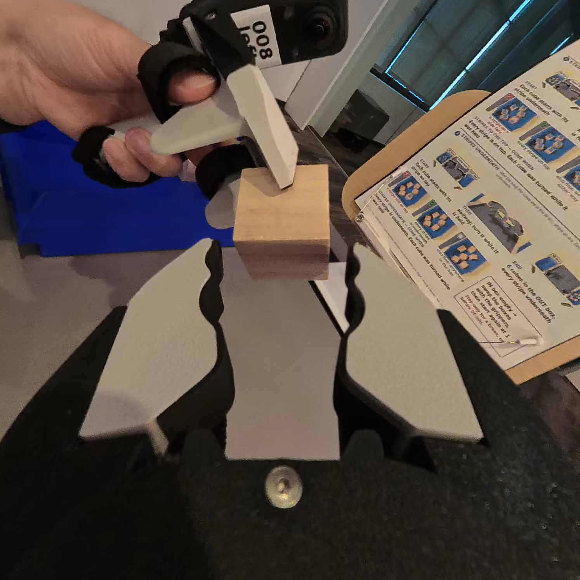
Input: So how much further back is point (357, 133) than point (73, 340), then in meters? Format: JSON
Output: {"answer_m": 3.48}
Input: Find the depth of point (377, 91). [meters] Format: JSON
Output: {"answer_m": 3.89}
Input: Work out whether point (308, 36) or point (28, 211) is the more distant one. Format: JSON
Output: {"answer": "point (28, 211)"}
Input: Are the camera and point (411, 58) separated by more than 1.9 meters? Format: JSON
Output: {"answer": true}
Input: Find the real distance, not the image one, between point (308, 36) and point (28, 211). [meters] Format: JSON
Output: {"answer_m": 0.26}
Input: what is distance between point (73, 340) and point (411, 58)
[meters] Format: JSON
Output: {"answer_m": 4.94}
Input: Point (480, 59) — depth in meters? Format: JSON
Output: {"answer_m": 4.40}
